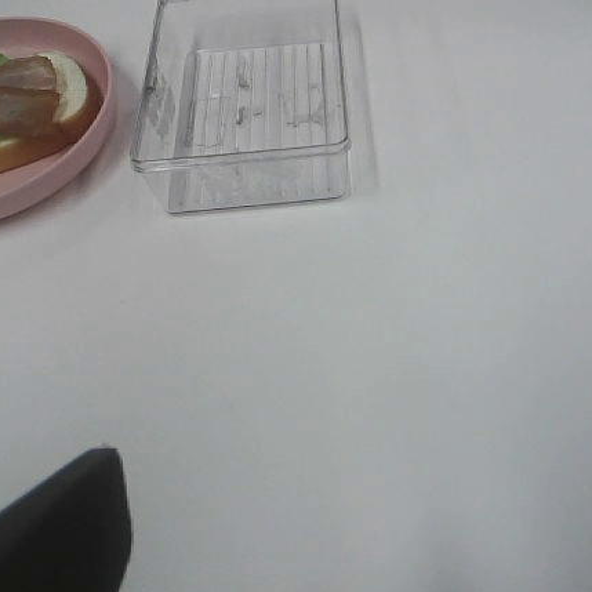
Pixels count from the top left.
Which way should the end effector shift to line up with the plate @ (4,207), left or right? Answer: Left
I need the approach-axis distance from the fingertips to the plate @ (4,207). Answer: About 0.335 m
